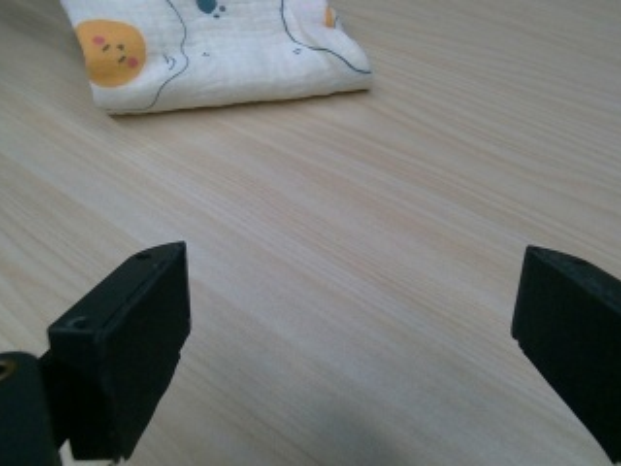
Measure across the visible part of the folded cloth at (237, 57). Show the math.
True size ≈ 14.5 cm
Endpoints: (84, 57), (365, 57)
Size in the image = 365 − 84 = 281 px
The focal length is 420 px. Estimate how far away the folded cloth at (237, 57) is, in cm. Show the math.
Distance from the camera = focal length × true size / size in the image = 420 × 14.5 / 281 = 21.7 cm
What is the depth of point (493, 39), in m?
0.312
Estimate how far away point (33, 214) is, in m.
0.175
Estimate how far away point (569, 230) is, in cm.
19.9
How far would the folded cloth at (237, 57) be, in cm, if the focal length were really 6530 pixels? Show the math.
Distance from the camera = focal length × true size / size in the image = 6530 × 14.5 / 281 = 337.0 cm
